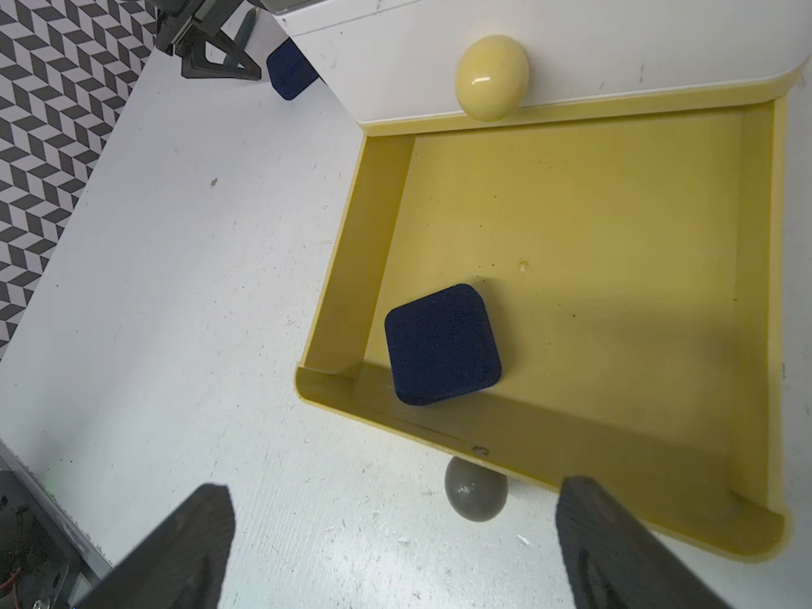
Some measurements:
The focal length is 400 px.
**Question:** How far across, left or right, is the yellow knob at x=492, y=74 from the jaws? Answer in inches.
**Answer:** 1.6 inches to the right

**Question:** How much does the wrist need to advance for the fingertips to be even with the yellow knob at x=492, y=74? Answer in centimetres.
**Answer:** 10.4 centimetres

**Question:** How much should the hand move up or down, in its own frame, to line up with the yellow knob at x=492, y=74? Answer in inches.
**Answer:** 3.2 inches up

